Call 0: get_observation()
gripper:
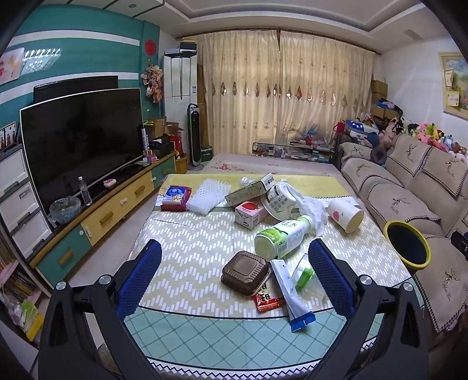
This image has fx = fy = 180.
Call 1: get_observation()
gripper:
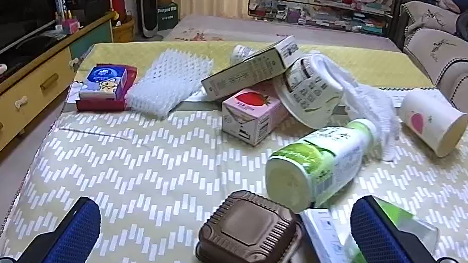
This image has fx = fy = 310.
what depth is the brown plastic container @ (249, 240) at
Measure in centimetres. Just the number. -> 21.3
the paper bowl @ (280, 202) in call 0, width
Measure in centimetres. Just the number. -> 7.1
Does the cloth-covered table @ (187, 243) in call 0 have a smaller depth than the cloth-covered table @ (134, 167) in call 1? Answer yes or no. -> no
